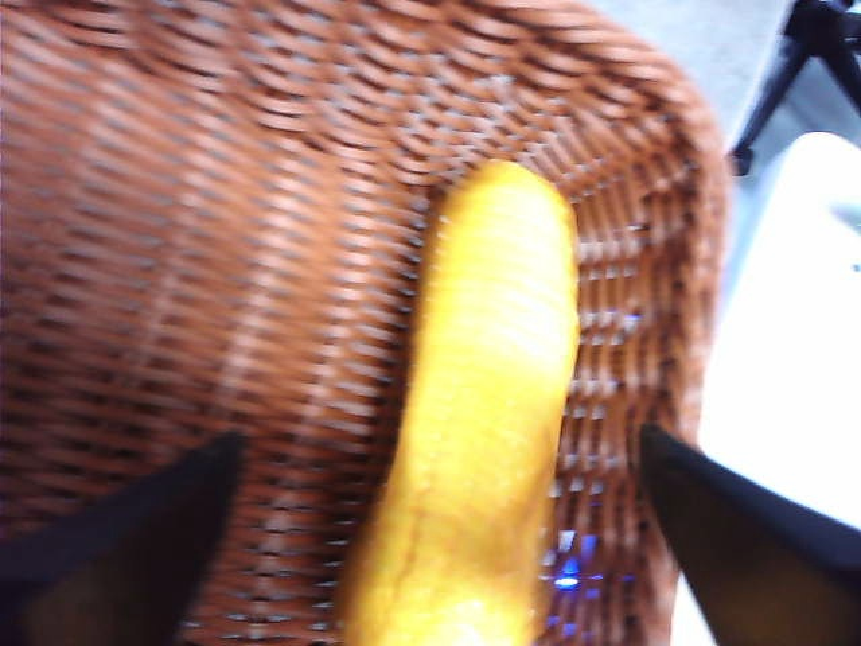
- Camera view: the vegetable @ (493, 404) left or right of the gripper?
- It's right for the vegetable @ (493, 404).
